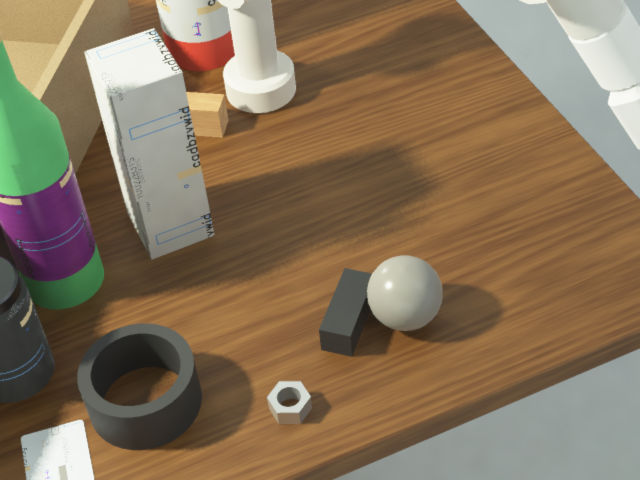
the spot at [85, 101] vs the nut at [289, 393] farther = The spot at [85, 101]
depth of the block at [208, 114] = 1.256 m
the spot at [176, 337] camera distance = 1.033 m
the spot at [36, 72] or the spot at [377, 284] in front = The spot at [377, 284]
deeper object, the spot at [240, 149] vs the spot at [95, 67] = The spot at [240, 149]
